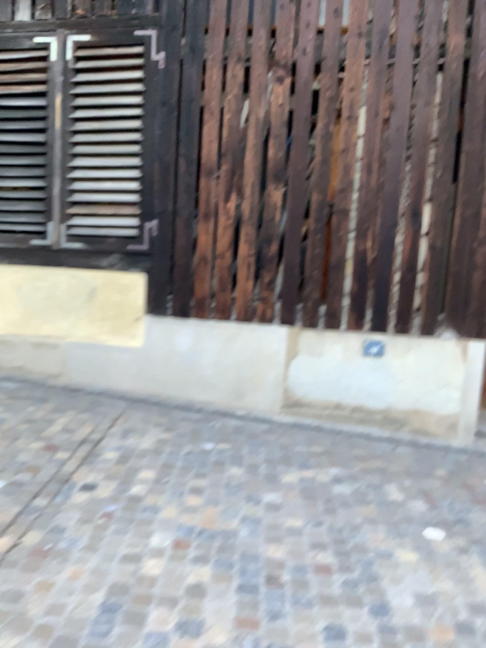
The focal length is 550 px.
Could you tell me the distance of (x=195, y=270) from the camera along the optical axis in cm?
427

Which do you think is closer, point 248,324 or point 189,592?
point 189,592

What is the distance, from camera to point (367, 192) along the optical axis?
404 centimetres

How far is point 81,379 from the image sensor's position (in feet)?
14.9

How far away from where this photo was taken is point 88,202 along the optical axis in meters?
4.36

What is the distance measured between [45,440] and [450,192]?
3265 millimetres

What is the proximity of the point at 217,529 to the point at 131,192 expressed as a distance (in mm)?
2729

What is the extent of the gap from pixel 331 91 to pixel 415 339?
1.95 meters

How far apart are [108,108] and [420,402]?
3298 millimetres

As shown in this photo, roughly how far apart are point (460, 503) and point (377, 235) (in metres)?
1.94

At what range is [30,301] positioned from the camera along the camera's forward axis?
4.56 metres

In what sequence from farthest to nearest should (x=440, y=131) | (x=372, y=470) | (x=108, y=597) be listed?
1. (x=440, y=131)
2. (x=372, y=470)
3. (x=108, y=597)

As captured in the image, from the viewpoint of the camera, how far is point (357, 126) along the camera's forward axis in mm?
4004

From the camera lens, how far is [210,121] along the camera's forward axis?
414cm

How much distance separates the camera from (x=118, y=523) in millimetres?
2561

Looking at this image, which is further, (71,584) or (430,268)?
(430,268)

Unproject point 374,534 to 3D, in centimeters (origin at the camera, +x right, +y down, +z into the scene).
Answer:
(65, 107, 269)

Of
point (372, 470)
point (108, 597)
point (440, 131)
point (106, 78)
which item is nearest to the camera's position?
point (108, 597)

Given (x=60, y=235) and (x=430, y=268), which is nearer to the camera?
(x=430, y=268)

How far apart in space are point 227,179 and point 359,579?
115 inches

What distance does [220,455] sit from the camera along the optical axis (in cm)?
350

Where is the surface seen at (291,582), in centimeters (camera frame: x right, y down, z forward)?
(20, 109, 224)

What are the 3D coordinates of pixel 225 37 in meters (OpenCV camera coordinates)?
(-0.13, -2.10, 4.11)
